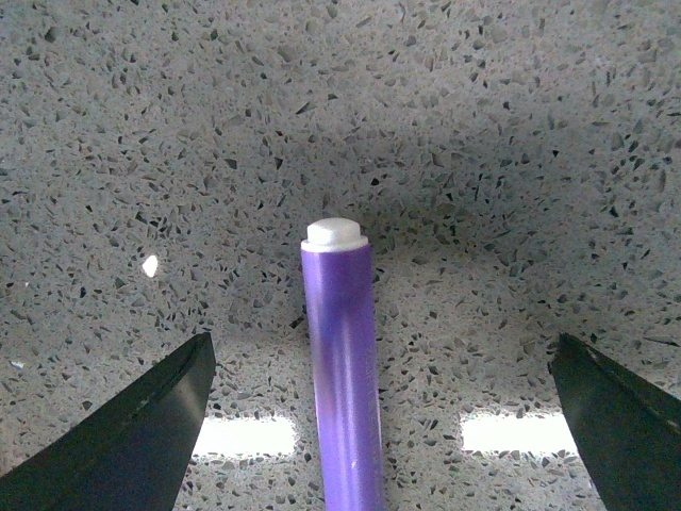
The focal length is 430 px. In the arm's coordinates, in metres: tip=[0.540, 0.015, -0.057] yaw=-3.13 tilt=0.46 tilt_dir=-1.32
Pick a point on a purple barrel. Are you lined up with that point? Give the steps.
Purple barrel: pixel (343, 373)
Spot straight below the gripper: (377, 351)
Offset right in the picture: about -0.008 m
Offset up in the picture: about -0.004 m
Picture right, in the arm's axes = (cos(yaw), sin(yaw)) = (cos(-3.13), sin(-3.13)) = (-1.000, -0.012)
Picture up, in the arm's axes = (-sin(yaw), cos(yaw)) = (0.012, -1.000)
Move = offset right * picture right + offset up * picture up = -0.008 * (-1.000, -0.012) + (-0.004) * (0.012, -1.000) = (0.008, 0.004) m
Goal = tip + move = (0.540, 0.015) + (0.008, 0.004) = (0.548, 0.019) m
Distance to move = sqrt(0.008^2 + 0.004^2) = 0.009 m
Lined up (within 0.02 m)? 0.009 < 0.02, so yes
